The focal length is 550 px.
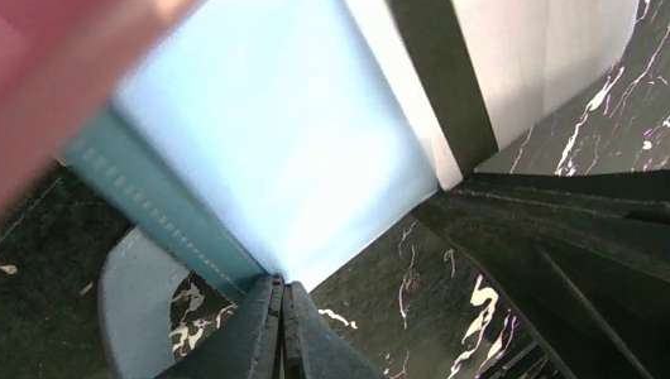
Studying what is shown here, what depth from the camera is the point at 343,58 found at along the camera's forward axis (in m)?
0.109

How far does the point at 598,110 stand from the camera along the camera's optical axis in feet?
0.791

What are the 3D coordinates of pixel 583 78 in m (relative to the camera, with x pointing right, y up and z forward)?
(0.074, 0.033, 0.173)

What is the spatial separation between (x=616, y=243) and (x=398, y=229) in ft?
0.219

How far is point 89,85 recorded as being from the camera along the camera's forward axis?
0.082 m

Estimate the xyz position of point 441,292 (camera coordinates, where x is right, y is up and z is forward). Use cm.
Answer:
(4.5, -4.5, 23.7)

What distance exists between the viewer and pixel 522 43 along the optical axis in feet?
0.454

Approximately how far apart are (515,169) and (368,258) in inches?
2.98

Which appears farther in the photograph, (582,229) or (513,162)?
(513,162)

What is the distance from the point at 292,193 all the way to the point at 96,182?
0.045 metres

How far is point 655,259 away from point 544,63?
0.057m

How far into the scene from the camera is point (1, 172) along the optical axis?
0.267ft

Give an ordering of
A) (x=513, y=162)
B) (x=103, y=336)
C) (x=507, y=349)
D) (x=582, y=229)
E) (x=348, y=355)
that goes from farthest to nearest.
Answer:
(x=507, y=349) → (x=513, y=162) → (x=582, y=229) → (x=103, y=336) → (x=348, y=355)

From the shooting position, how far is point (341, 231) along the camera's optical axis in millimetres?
146

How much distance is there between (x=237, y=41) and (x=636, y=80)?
8.49 inches

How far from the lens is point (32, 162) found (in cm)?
8.4

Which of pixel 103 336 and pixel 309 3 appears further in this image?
pixel 103 336

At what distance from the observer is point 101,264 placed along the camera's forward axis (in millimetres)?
110

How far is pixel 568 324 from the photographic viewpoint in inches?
6.76

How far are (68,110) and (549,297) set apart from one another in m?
0.144

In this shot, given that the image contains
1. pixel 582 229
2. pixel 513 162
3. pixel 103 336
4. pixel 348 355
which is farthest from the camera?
pixel 513 162

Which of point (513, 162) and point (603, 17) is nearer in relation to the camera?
point (603, 17)

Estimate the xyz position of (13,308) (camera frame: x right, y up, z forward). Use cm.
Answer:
(-6.4, -2.4, 10.1)
